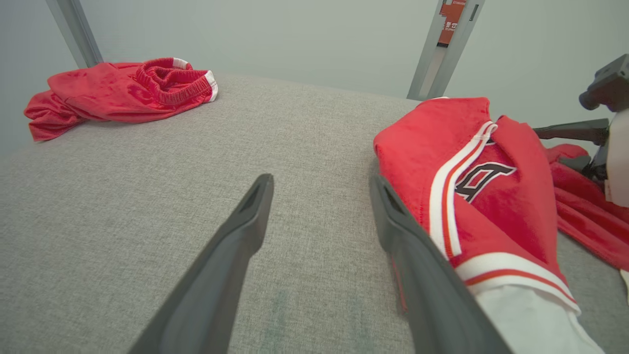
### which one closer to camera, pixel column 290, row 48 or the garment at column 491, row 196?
The garment at column 491, row 196.

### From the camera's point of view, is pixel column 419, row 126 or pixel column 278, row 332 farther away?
Pixel column 419, row 126.

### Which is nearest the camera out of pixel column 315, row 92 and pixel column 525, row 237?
Pixel column 525, row 237.

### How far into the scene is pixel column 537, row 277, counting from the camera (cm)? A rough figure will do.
13 centimeters.

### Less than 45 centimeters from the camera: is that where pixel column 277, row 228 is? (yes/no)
Yes.

